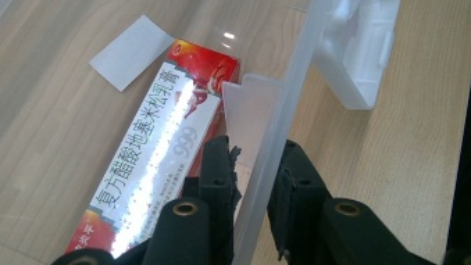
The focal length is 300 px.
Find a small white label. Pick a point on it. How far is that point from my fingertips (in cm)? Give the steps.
Where the fingertips would meet: at (244, 164), depth ≈ 11.4 cm
Small white label: at (132, 52), depth ≈ 20.5 cm
Ahead = object depth − fingertip depth = 20.5 − 11.4 = 9.1 cm
Right of the fingertips ≈ -6.8 cm
Down from the fingertips ≈ -7.1 cm
Total distance = √(ahead² + right² + down²) = √(9.1² + (-6.8)² + (-7.1)²) = 13.4 cm
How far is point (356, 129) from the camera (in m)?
0.186
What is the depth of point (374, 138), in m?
0.184
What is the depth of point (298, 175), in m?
0.081
